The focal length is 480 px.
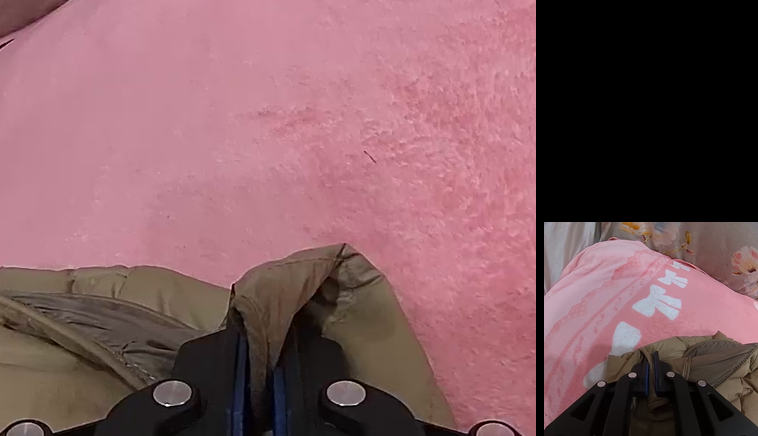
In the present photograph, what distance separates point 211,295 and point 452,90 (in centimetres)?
10.8

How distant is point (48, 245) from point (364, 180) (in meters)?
0.165

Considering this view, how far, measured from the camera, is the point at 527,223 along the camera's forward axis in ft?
0.384

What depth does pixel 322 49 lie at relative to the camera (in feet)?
0.668

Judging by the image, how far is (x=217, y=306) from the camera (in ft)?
0.496

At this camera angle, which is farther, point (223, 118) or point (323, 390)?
point (223, 118)

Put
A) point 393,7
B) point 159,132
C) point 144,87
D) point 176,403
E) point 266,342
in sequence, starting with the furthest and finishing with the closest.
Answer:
point 144,87, point 159,132, point 393,7, point 266,342, point 176,403

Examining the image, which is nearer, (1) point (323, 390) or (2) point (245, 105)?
(1) point (323, 390)

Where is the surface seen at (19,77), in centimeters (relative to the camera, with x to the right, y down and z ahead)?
(-23.5, -12.8, 39.3)

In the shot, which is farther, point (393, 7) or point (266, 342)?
point (393, 7)

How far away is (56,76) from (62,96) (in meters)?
0.037

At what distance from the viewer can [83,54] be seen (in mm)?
338

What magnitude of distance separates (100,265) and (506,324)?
0.158 m

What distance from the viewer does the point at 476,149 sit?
0.138 m

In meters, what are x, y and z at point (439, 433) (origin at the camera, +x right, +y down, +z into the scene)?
(0.031, 0.039, 0.076)

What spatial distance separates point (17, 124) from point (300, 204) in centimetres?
29.4

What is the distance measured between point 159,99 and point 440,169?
0.163m

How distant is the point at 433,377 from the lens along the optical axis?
107 millimetres

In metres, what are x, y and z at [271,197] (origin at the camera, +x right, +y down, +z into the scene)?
(0.001, -0.007, 0.170)

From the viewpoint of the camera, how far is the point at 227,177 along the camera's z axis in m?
0.187

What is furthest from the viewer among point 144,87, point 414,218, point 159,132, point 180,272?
point 144,87

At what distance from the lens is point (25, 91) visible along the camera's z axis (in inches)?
14.52

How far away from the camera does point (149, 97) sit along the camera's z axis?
0.256 meters
